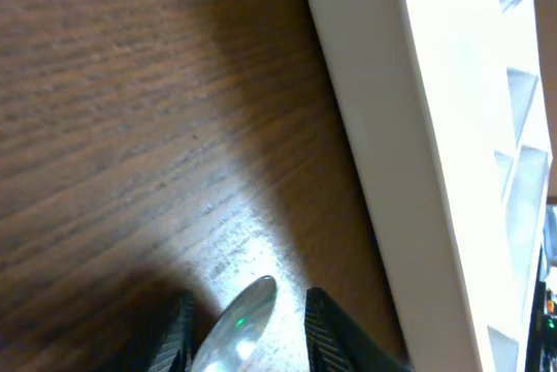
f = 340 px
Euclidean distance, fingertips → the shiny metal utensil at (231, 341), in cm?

Looks like 1.2 centimeters.

